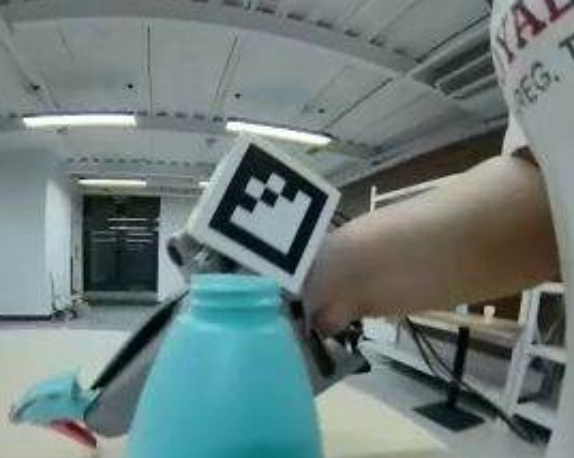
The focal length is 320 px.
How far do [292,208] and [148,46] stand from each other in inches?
130.53

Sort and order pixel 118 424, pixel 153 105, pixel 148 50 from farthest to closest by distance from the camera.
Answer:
pixel 153 105 > pixel 148 50 > pixel 118 424

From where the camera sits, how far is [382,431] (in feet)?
0.960

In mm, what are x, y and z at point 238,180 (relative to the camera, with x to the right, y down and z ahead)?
(-23, -24, 167)

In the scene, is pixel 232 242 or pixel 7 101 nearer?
pixel 232 242

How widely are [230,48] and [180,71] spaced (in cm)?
62.7

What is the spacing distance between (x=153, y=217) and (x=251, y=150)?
577.7 cm

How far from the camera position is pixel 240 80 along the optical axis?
3.525 m

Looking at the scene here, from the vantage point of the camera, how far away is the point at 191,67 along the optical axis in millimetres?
3212

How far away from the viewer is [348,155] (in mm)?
5058

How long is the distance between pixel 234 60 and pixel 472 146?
257.9cm

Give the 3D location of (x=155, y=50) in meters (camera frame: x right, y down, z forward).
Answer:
(-1.104, -1.714, 2.860)

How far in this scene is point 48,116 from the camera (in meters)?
2.895

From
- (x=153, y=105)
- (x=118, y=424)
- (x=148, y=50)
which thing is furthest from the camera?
(x=153, y=105)

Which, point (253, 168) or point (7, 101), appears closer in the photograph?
point (253, 168)

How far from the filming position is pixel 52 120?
296.0cm

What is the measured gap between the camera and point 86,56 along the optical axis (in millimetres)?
2727

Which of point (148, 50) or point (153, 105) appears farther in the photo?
point (153, 105)

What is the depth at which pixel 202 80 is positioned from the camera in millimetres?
3462

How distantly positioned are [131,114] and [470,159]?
3574mm

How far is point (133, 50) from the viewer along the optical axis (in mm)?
2793

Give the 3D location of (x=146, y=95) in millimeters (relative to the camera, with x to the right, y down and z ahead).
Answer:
(-1520, -1627, 3624)

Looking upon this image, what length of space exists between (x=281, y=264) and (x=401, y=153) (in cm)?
481.4
